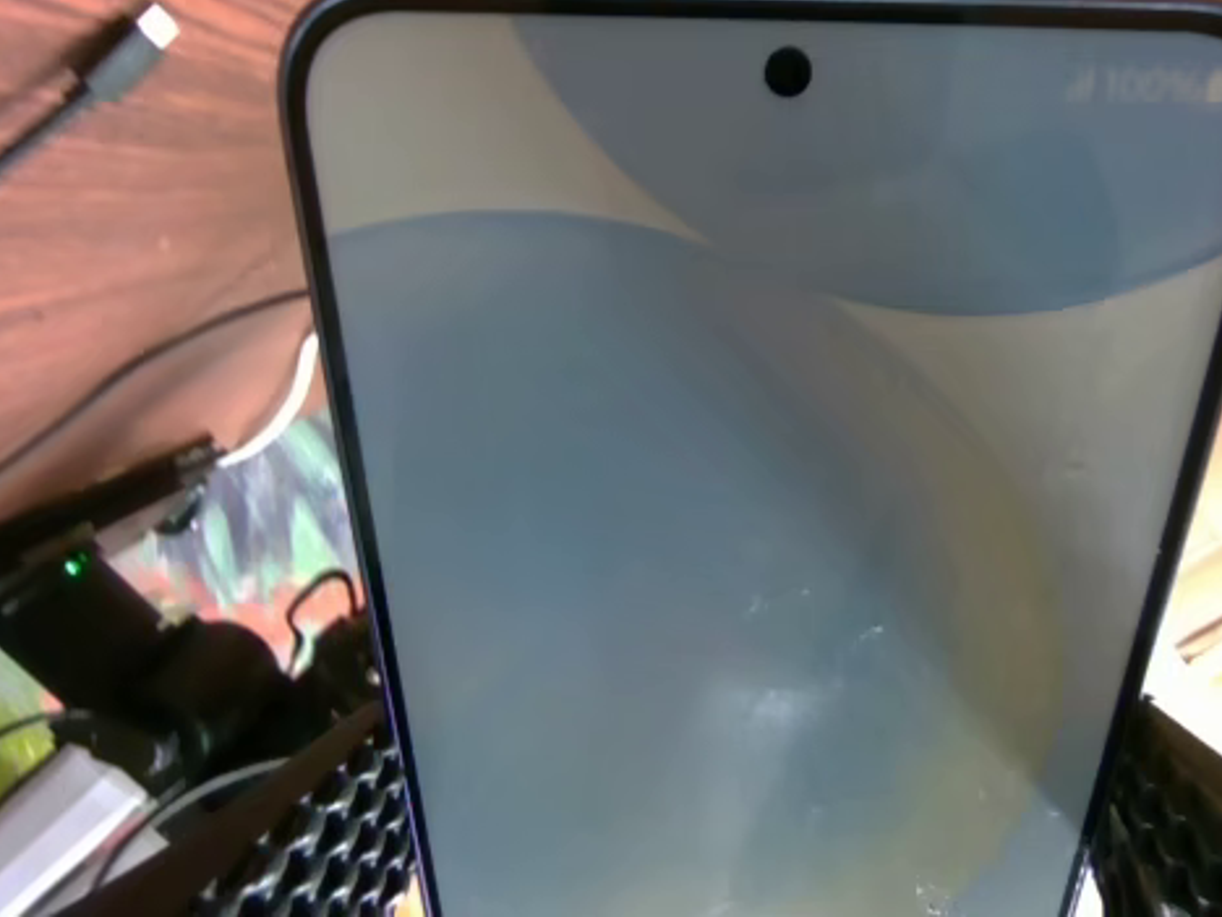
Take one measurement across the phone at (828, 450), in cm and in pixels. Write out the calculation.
Physical size ≈ 7.3 cm
Endpoints: (340, 450), (1207, 450)
Size in pixels = 1207 − 340 = 867 px
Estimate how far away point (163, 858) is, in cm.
6.8
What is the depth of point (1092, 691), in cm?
8.1
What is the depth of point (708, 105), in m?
0.060
